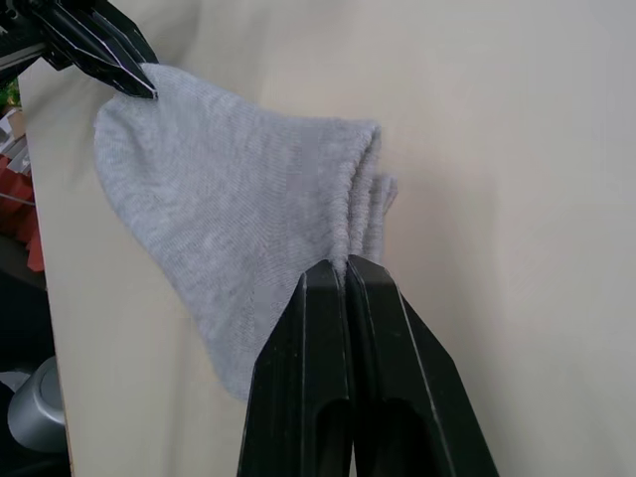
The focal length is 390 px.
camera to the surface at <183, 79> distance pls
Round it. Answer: The camera is 20 centimetres from the surface at <183, 79>.
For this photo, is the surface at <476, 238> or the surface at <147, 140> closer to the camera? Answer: The surface at <476, 238>, I think.
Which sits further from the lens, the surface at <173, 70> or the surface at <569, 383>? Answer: That would be the surface at <173, 70>.
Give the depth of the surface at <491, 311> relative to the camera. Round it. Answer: It's roughly 12 centimetres from the lens.
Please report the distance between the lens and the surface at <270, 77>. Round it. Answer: Estimated at 22 centimetres.
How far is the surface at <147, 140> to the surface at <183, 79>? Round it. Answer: 4 centimetres or so.
